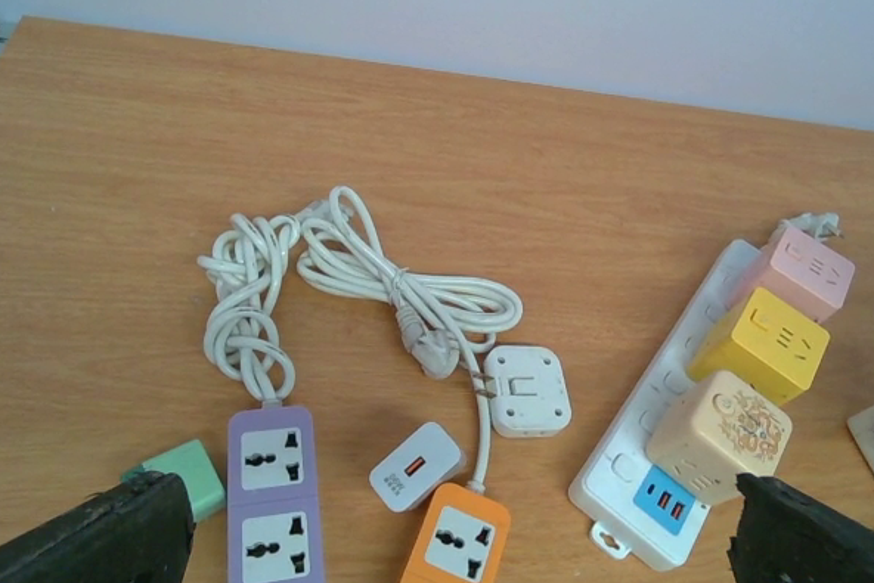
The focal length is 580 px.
* **forward gap from fingertips along the approach axis to the white square adapter located at x=427, y=458 (mm):** 181
* **the white square adapter located at x=427, y=458 L-R distance from jaws (mm):** left 19
* **the green charger forward distance from tips along the approach axis (mm):** 181
* **TCP lateral offset to the green charger (mm):** left 155
* **lateral move to align with the cube located at x=722, y=431 (mm):** right 153
* **gripper approach offset of the cube located at x=722, y=431 (mm):** 200
